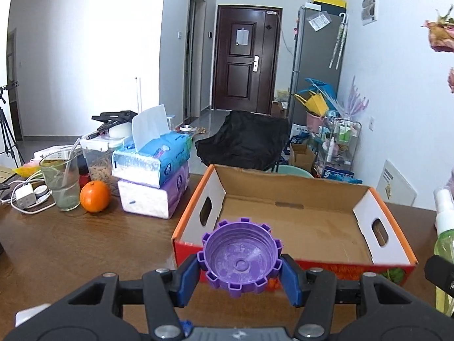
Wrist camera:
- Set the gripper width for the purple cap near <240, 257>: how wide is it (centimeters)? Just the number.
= 4.8
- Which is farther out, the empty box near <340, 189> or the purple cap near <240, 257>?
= empty box
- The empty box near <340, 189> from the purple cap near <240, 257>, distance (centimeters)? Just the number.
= 37.6
